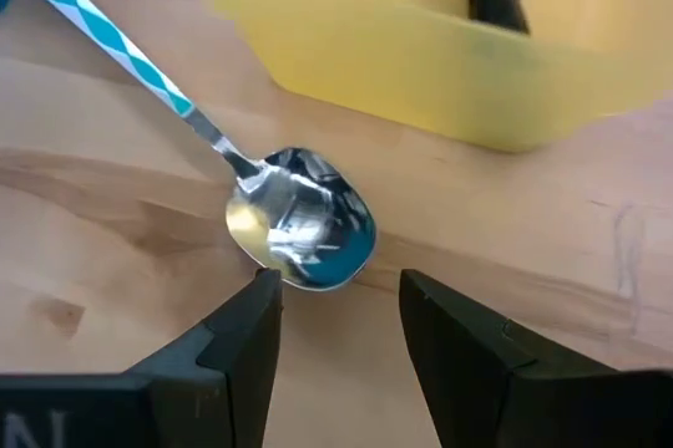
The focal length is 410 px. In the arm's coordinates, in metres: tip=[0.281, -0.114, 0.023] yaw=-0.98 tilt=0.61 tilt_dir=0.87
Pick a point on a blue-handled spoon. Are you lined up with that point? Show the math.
Blue-handled spoon: at (288, 230)
Going straight down, the gripper lands at: (360, 294)
Error right in the picture: about -0.022 m
Error up in the picture: about 0.019 m
Picture right, in the arm's axes = (cos(yaw), sin(yaw)) = (cos(-0.98), sin(-0.98)) = (0.557, -0.830)
Picture up, in the arm's axes = (-sin(yaw), cos(yaw)) = (0.830, 0.557)
Move = error right * picture right + error up * picture up = -0.022 * (0.557, -0.830) + 0.019 * (0.830, 0.557) = (0.004, 0.029) m
New position = tip + move = (0.281, -0.114) + (0.004, 0.029) = (0.285, -0.085) m
Length of the move = sqrt(0.004^2 + 0.029^2) = 0.029 m
Lined up (within 0.02 m)? 0.029 >= 0.02, so no
